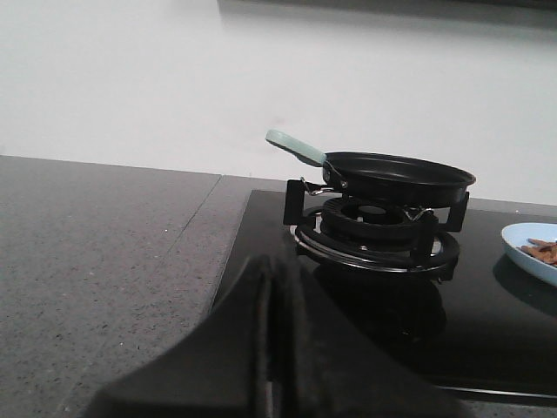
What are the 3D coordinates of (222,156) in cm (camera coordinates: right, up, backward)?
(-10.0, 5.9, -74.9)

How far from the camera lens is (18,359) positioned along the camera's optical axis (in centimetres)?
25.5

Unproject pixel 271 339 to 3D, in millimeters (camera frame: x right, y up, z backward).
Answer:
(-2, -33, -95)

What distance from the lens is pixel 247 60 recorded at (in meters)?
0.701

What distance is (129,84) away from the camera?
2.348 ft

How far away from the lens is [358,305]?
0.341m

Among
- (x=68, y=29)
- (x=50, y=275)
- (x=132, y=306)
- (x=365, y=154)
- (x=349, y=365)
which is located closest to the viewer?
(x=349, y=365)

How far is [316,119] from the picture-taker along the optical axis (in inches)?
28.62

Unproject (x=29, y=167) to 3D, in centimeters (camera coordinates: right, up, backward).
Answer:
(-40.2, 3.5, -69.3)

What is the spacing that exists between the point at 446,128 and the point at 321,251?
0.419m

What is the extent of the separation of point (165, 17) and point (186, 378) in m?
0.713

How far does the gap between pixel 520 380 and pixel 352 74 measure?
0.535 m

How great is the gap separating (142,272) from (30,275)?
0.087 m

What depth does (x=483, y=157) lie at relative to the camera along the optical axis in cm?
73.7

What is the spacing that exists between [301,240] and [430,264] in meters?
0.128

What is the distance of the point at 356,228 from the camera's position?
0.429 m

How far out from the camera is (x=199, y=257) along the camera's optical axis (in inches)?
16.23

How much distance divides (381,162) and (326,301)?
466 millimetres

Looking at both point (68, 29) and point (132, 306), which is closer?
point (132, 306)

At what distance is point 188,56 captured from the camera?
2.301ft

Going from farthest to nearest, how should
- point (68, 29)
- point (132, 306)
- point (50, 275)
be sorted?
point (68, 29)
point (50, 275)
point (132, 306)

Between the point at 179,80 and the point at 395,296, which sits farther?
the point at 179,80

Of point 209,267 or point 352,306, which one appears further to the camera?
point 209,267
